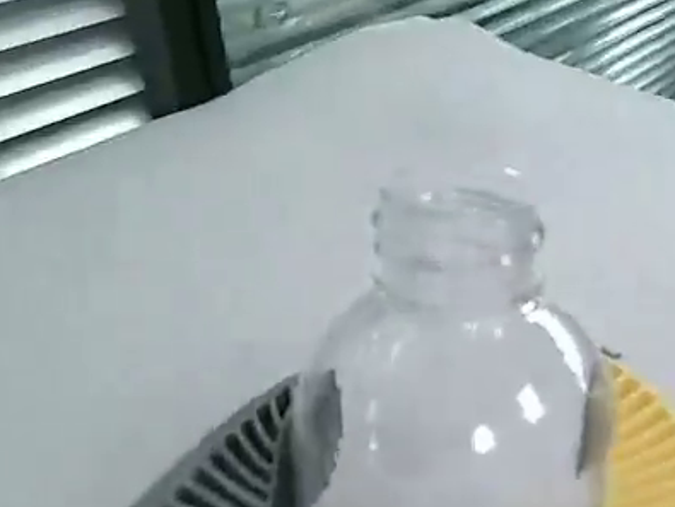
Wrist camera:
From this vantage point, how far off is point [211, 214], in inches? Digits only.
14.5
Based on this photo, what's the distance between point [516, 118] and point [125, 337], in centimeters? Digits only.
24.4
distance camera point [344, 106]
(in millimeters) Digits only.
450
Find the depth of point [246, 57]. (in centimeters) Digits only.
48.1
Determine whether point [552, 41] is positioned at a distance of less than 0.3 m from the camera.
no
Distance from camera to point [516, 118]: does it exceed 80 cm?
no
